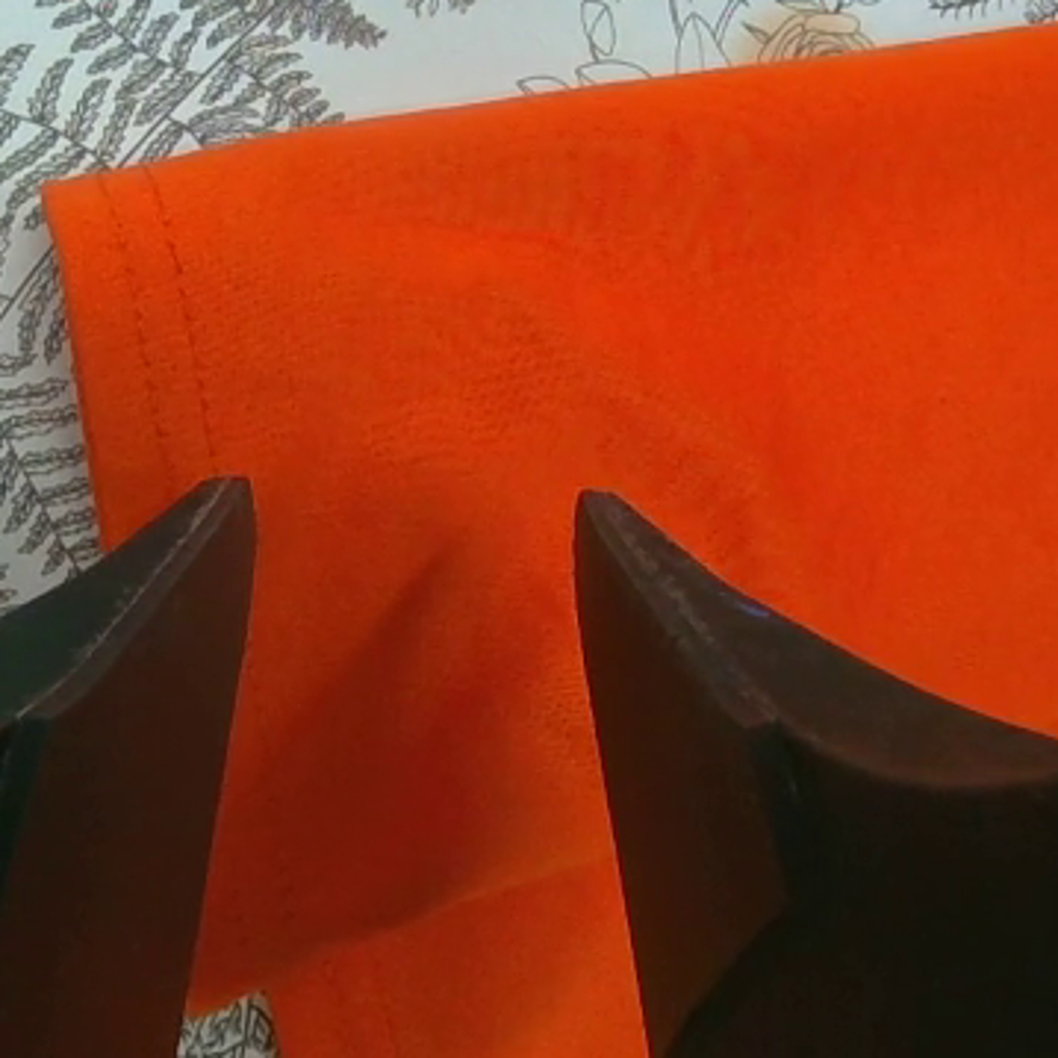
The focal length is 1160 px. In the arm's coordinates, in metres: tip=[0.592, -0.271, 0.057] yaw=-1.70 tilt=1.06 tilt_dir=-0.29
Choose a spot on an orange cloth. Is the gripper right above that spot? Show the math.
Orange cloth: pixel (976, 340)
Going straight down, the gripper lands at: (376, 517)
Gap right in the image ≈ 0.108 m
Gap up in the image ≈ 0.032 m
Image right, in the arm's axes = (cos(yaw), sin(yaw)) = (cos(-1.70), sin(-1.70)) = (-0.129, -0.992)
Image up, in the arm's axes = (-sin(yaw), cos(yaw)) = (0.992, -0.129)
Move = gap right * image right + gap up * image up = 0.108 * (-0.129, -0.992) + 0.032 * (0.992, -0.129) = (0.018, -0.111) m
New position = tip + move = (0.592, -0.271) + (0.018, -0.111) = (0.610, -0.382) m
Length of the move = sqrt(0.018^2 + (-0.111)^2) = 0.112 m
Lined up (within 0.02 m)? 0.112 >= 0.02, so no
